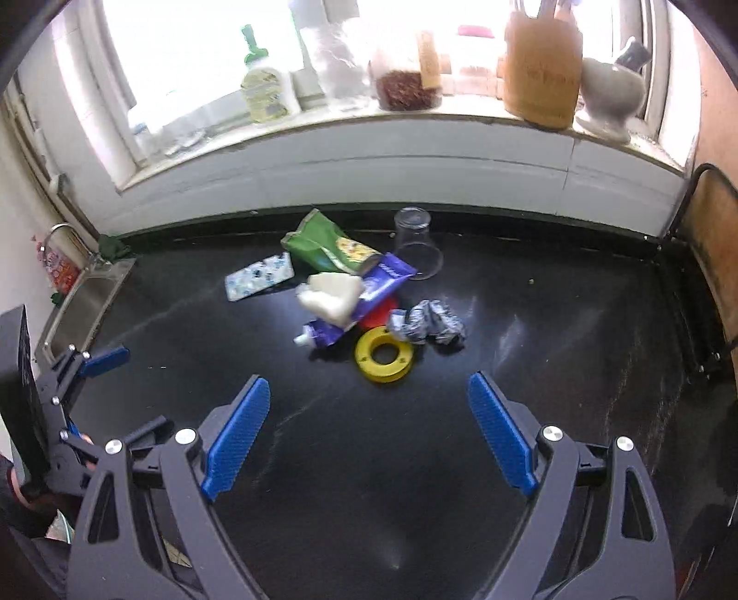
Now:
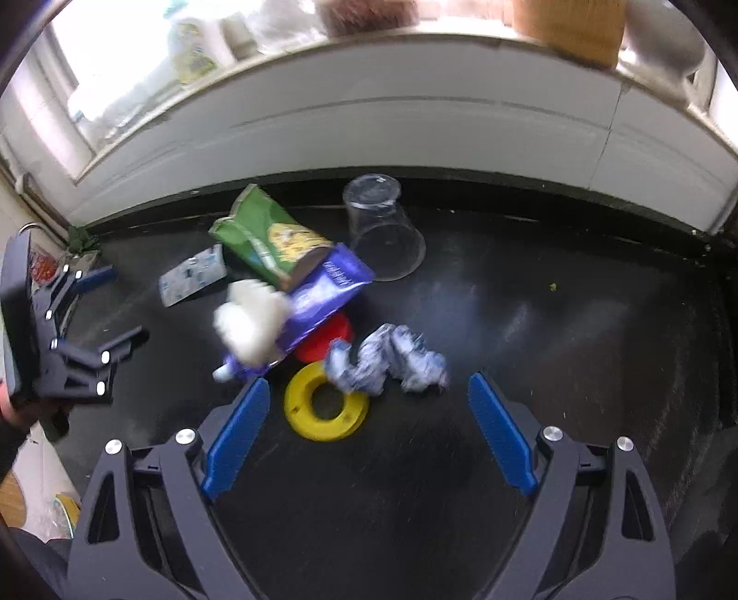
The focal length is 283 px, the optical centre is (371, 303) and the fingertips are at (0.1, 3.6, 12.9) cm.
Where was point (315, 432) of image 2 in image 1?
[378, 372]
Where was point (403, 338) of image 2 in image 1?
[437, 306]
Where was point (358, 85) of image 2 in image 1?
[400, 145]
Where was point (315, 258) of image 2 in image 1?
[373, 261]
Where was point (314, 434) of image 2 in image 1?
[377, 374]
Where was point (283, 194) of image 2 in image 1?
[335, 219]
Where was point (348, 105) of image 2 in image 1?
[392, 158]
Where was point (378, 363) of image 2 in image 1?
[423, 321]
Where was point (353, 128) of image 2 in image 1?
[394, 174]
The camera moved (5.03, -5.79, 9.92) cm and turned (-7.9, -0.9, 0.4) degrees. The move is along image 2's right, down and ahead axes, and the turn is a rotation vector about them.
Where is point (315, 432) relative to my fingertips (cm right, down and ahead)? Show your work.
Same point in image 1: (378, 372)
Lens distortion: too large to triangulate
Depth ~ 17.4 cm
Right of the camera ~ -3.8 cm
Down from the camera ~ 8.7 cm
From the fingertips = (right, down, depth) - fingertips = (-3.8, 8.7, 17.4) - (0.1, 3.6, 12.9) = (-3.9, 5.1, 4.5) cm
If I closed now, would that point be between the fingertips? no
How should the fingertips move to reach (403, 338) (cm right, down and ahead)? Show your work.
Same point in image 1: (437, 306)
Lens distortion: small
With the camera's turn undone = (437, 306) rotated by (7.9, 0.9, -0.4) degrees = (442, 266)
Parallax in y = 266 - 338 = -72 px
Pixels from centre = 266 - 303 = -37 px
Depth = (focal length * move down - pixels from centre * move ahead) / parallax = (283 * (-5.79) - (-37) * 9.92) / (-72) = (-1638.57 - (-367.04)) / (-72) = -1271.53 / (-72) = 17.7 cm
Right of the camera = (x - centre x) * depth / focal length = (403 - 371) * 17.7 / 283 = 2.0 cm
Down from the camera = (y - centre y) * depth / focal length = (338 - 303) * 17.7 / 283 = 2.2 cm
From the fingertips = (right, down, depth) - fingertips = (2.0, 2.2, 17.7) - (0.1, 3.6, 12.9) = (1.9, -1.4, 4.8) cm
If I closed now, would that point be between the fingertips? no
